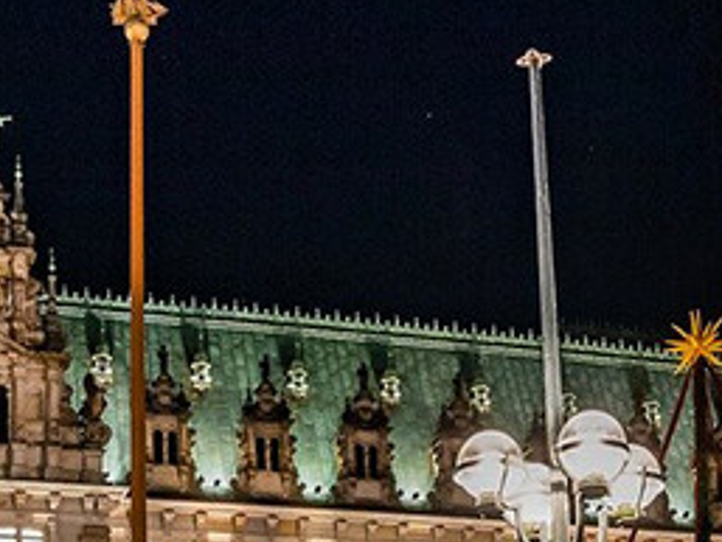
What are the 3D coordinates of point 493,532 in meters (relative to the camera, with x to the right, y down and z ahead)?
(4.23, 8.37, 79.76)

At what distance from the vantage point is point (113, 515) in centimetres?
7345

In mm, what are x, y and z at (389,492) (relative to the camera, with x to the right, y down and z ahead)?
(897, 7061, 79234)

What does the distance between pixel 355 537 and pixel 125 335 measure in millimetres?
9861

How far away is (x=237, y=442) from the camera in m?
78.7

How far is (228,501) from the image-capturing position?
76262 millimetres

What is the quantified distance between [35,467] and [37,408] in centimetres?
187

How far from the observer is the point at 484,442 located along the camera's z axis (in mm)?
23618

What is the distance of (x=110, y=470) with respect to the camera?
74740mm

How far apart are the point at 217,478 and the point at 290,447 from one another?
2.61 meters

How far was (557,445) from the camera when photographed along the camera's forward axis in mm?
23590

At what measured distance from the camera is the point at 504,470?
23557 millimetres

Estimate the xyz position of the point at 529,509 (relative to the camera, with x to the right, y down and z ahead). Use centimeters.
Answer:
(162, 229, 2384)

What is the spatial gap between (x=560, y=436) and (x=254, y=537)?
5345cm

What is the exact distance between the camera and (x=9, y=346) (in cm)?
7346

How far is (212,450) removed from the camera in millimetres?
78307

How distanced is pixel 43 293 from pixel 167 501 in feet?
24.0
